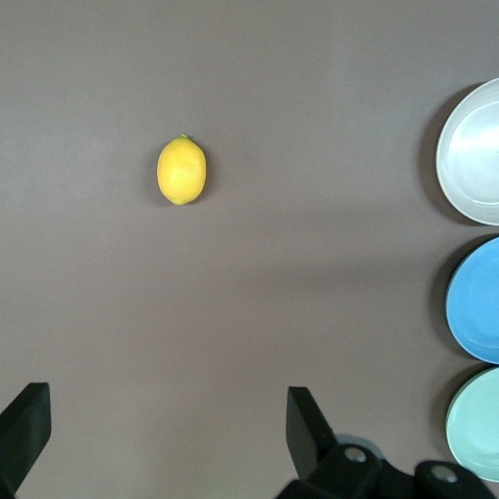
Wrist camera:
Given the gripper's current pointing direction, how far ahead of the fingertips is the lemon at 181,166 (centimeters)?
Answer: roughly 37.2 centimeters
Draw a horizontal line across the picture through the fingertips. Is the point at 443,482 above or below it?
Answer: below
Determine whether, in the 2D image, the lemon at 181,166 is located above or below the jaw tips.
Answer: above
